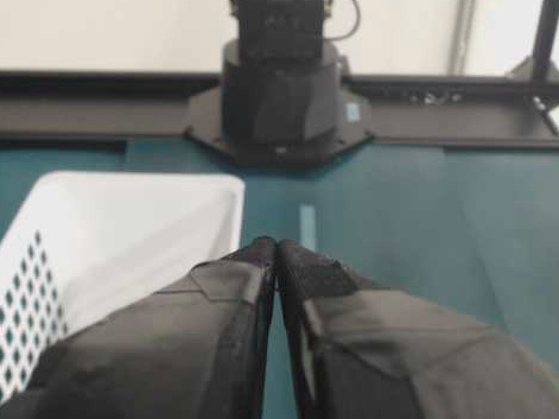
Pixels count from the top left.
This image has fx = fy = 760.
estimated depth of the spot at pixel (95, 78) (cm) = 86.4
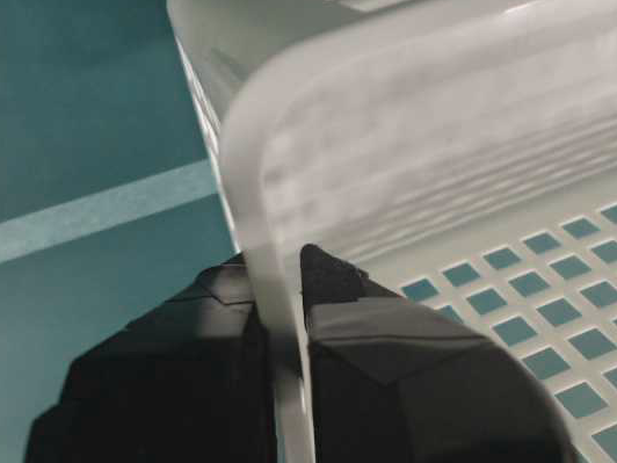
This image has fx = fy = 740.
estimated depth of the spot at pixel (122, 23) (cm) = 19.8
